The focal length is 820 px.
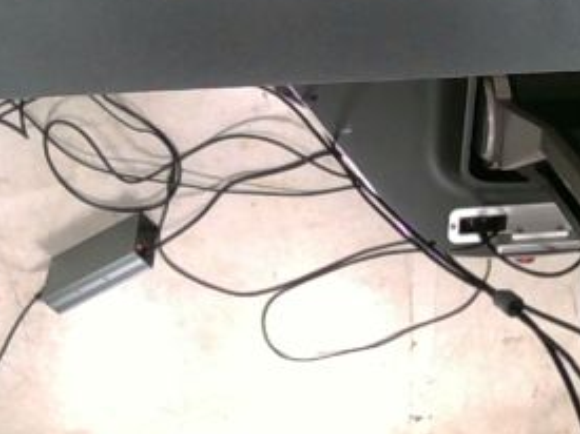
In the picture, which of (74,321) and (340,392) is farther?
(340,392)

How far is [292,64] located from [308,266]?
1.358m

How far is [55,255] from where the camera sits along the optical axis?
4.922ft

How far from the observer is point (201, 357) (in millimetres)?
1735

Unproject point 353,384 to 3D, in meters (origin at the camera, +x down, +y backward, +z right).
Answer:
(0.355, -1.819, 0.136)

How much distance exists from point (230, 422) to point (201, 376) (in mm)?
181

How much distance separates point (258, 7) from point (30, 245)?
1385 millimetres

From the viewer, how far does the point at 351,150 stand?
3.114 ft

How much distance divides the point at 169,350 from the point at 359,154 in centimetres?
89.5

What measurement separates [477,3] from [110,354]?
5.294 feet

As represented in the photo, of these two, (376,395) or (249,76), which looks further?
(376,395)

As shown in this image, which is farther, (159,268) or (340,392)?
(340,392)

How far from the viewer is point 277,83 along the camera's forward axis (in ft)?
0.684

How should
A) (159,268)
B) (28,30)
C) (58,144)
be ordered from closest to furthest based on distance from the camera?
(28,30) → (58,144) → (159,268)

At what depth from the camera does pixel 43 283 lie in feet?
5.141

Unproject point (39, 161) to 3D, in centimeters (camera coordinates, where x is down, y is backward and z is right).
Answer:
(-9.4, -136.0, -41.5)

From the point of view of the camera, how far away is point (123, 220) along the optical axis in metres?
1.453

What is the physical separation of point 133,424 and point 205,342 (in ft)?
1.084

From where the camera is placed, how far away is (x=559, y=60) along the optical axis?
8.18 inches

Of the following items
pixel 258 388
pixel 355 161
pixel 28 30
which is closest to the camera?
pixel 28 30

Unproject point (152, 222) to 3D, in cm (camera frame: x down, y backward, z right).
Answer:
(0.7, -145.9, -24.1)

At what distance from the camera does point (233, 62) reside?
0.668 ft

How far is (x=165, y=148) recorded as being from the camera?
1349mm
